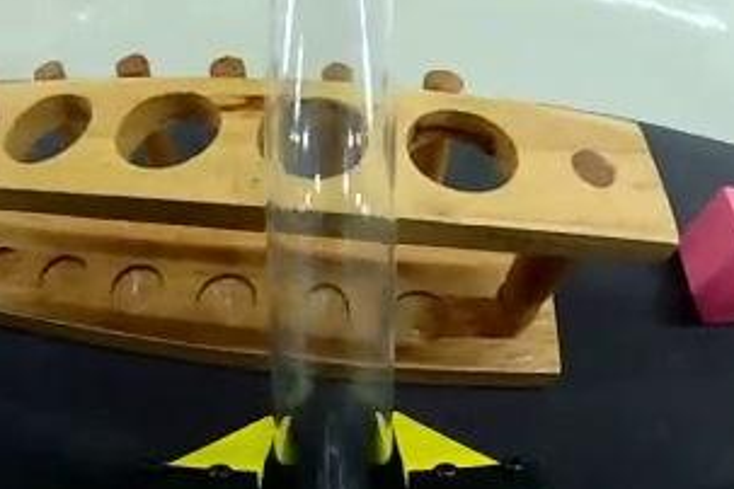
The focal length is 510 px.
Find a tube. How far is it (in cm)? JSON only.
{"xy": [328, 131], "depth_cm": 8.1}
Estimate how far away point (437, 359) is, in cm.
14.8
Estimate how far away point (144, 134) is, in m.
0.10
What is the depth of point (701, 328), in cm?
16.7
